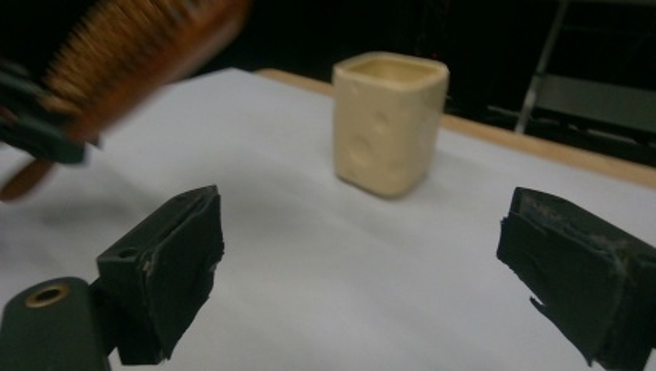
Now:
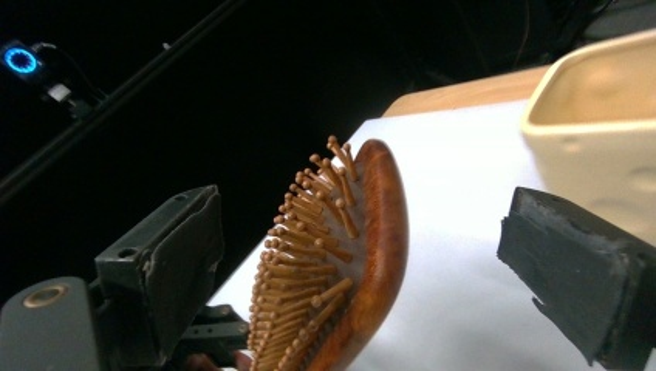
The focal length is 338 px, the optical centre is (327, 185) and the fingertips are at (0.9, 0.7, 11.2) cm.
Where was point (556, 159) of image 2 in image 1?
[345, 97]
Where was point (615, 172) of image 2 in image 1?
[368, 115]
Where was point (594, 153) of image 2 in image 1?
[363, 98]
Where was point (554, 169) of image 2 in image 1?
[341, 105]
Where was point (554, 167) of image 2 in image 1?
[342, 103]
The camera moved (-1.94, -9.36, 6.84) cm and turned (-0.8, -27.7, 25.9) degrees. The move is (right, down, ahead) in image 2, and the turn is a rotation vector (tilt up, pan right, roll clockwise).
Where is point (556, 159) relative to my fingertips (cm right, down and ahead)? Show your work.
Match in image 1: (345, 97)
Lens distortion: small
Corrected for the turn = (345, 97) rotated by (0.8, 27.7, -25.9) degrees = (471, 42)
Parallax in y = 42 − 159 = -117 px
Pixels from centre = 42 − 185 = -143 px
Depth = (focal length × move down − pixels from centre × move ahead) ÷ parallax = (338 × (-9.36) − (-143) × 6.84) ÷ (-117) = (-3163.68 − (-978.12)) ÷ (-117) = -2185.56 ÷ (-117) = 18.7 cm
Right of the camera = (x − centre x) × depth ÷ focal length = (556 − 327) × 18.7 ÷ 338 = 12.7 cm
Down from the camera = (y − centre y) × depth ÷ focal length = (159 − 185) × 18.7 ÷ 338 = -1.4 cm
From the fingertips = (right, down, depth) − fingertips = (12.7, -1.4, 18.7) − (0.9, 0.7, 11.2) = (11.8, -2.1, 7.5) cm
If I closed now, would that point be between the fingertips? no
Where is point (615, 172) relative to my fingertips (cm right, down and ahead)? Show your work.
Match in image 1: (368, 115)
Lens distortion: small
Corrected for the turn = (368, 115) rotated by (0.8, 27.7, -25.9) degrees = (507, 44)
Parallax in y = 44 − 172 = -128 px
Pixels from centre = 44 − 185 = -141 px
Depth = (focal length × move down − pixels from centre × move ahead) ÷ parallax = (338 × (-9.36) − (-141) × 6.84) ÷ (-128) = (-3163.68 − (-964.44)) ÷ (-128) = -2199.24 ÷ (-128) = 17.2 cm
Right of the camera = (x − centre x) × depth ÷ focal length = (615 − 327) × 17.2 ÷ 338 = 14.7 cm
Down from the camera = (y − centre y) × depth ÷ focal length = (172 − 185) × 17.2 ÷ 338 = -0.7 cm
From the fingertips = (right, down, depth) − fingertips = (14.7, -0.7, 17.2) − (0.9, 0.7, 11.2) = (13.8, -1.4, 6.0) cm
If I closed now, would that point be between the fingertips? no
